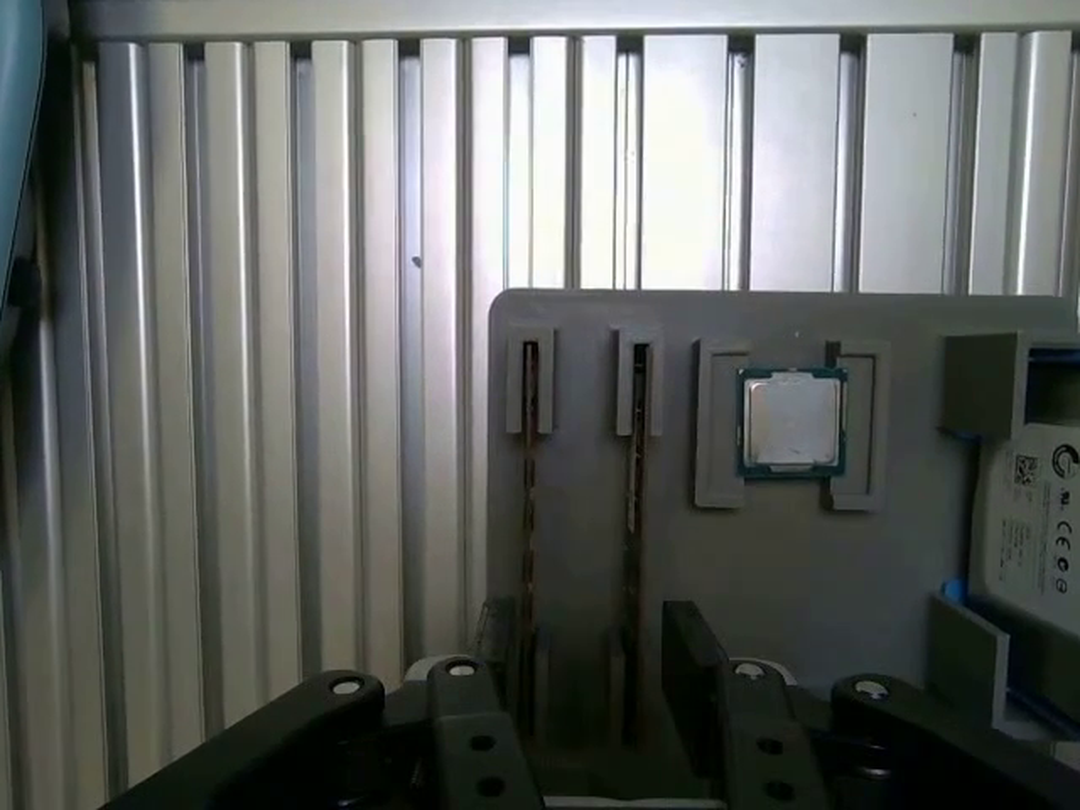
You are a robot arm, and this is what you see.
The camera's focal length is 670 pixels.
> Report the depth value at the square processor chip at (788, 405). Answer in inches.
Roughly 8.8 inches.
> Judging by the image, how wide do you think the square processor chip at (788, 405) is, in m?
Roughly 0.035 meters.
